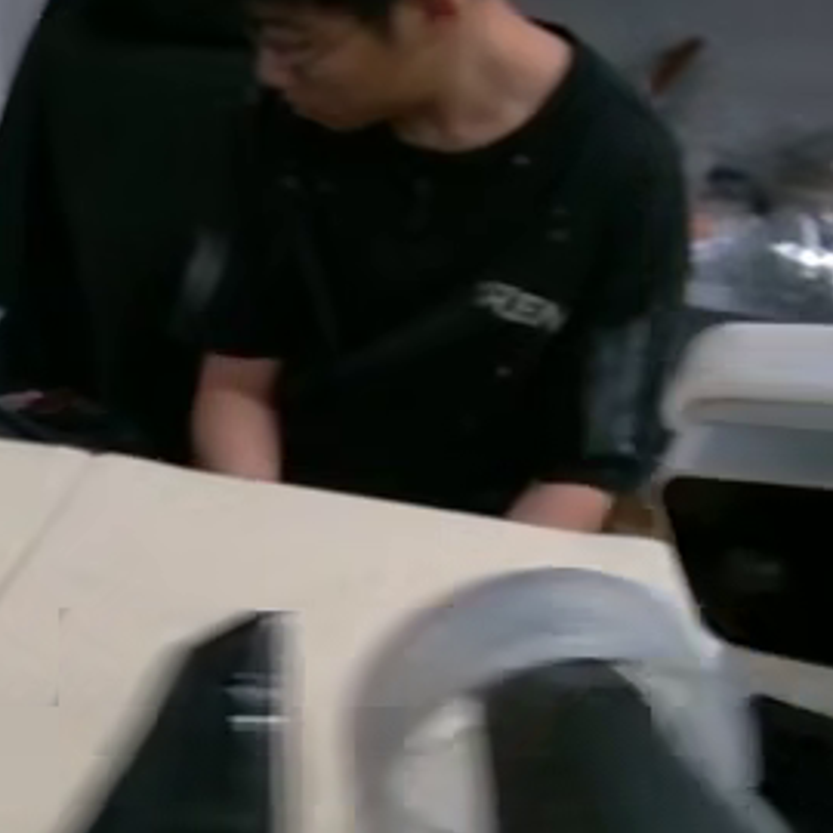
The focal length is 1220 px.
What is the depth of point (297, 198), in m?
0.916
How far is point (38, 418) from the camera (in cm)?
99.9
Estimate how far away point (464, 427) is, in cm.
95.2
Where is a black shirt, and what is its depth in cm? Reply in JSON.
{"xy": [427, 248], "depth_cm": 90.2}
